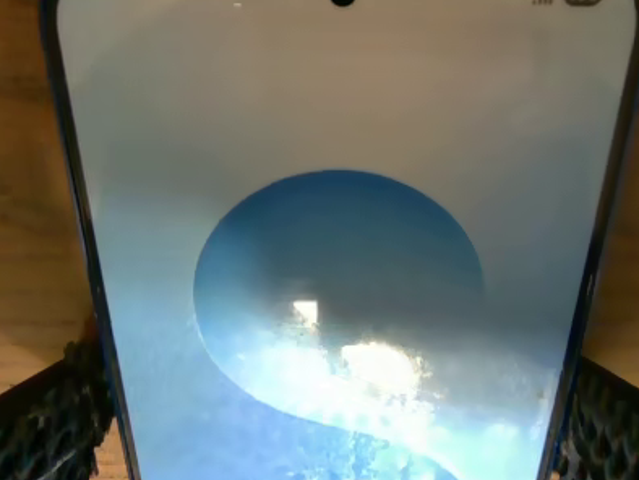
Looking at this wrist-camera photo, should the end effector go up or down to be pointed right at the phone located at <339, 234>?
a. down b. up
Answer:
b.
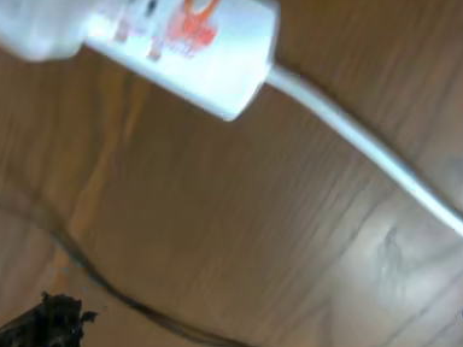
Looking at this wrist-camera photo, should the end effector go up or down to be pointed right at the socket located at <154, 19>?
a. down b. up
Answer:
b.
